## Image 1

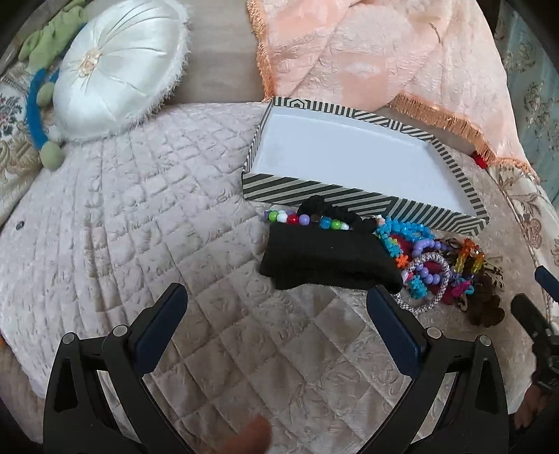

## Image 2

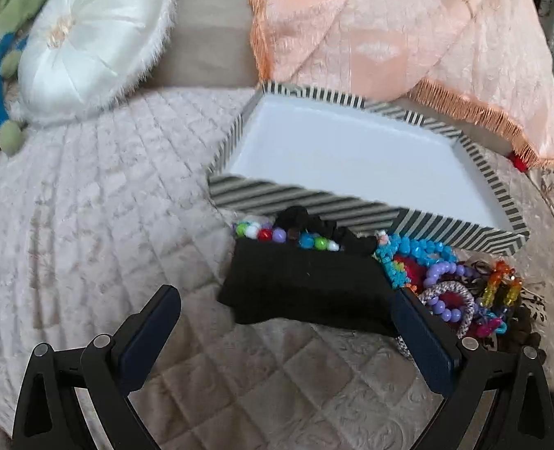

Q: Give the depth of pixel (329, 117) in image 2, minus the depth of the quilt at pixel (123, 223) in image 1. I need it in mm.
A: 142 millimetres.
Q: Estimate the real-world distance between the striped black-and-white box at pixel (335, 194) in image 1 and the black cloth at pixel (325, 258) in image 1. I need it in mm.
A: 71 millimetres.
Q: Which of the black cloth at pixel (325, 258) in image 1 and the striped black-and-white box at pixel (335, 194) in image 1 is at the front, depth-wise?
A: The black cloth.
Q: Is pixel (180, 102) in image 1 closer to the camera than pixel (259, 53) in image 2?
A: No.
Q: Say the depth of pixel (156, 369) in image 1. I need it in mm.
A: 110 millimetres.
